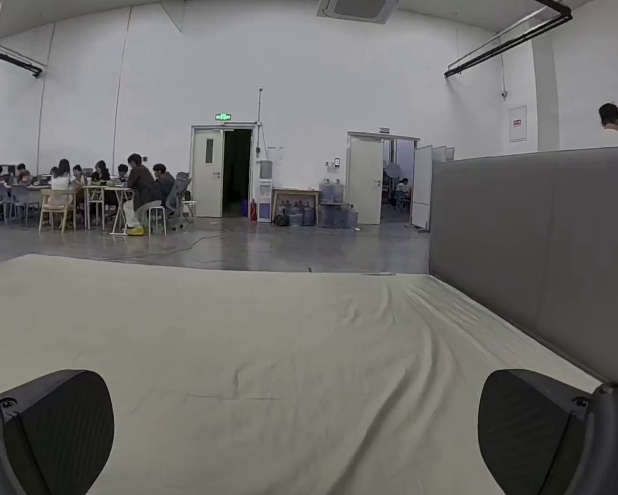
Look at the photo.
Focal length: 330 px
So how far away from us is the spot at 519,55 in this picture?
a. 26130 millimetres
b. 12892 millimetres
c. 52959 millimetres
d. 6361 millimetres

d

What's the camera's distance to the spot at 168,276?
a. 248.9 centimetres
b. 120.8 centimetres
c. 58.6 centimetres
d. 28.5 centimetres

b

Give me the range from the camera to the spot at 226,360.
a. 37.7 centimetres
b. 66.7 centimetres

b

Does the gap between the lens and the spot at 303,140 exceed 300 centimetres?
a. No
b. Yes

b

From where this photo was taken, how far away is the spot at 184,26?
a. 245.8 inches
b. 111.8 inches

a

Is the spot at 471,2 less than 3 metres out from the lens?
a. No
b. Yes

a

